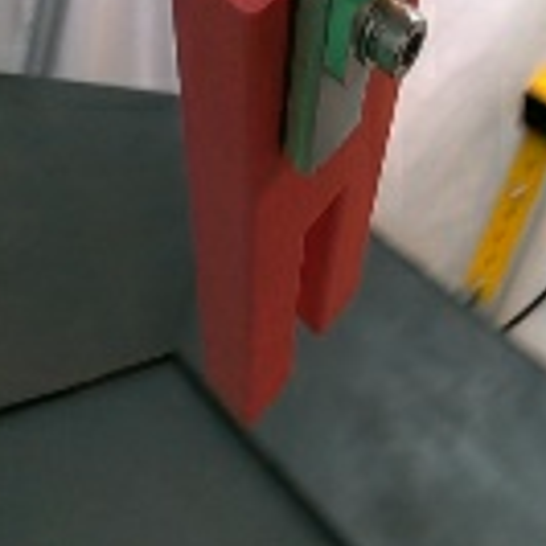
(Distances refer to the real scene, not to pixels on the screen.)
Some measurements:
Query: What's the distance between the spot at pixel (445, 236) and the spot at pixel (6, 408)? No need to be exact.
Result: My estimate is 0.46 m.
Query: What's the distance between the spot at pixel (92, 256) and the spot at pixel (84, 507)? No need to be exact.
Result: My estimate is 0.18 m.
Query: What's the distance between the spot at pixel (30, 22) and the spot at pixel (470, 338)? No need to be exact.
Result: My estimate is 0.82 m.
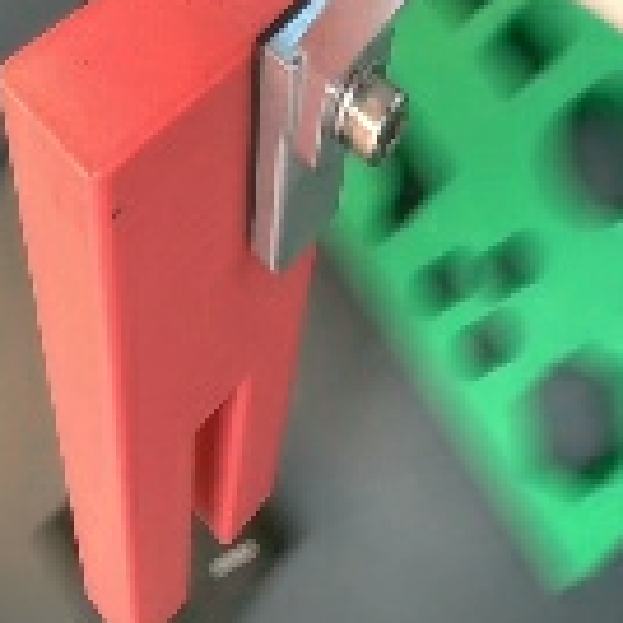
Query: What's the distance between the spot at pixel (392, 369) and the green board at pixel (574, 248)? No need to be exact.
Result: My estimate is 0.11 m.
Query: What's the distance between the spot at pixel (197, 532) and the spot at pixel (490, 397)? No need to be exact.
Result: My estimate is 0.19 m.
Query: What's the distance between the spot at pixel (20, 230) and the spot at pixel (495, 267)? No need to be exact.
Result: My estimate is 0.31 m.
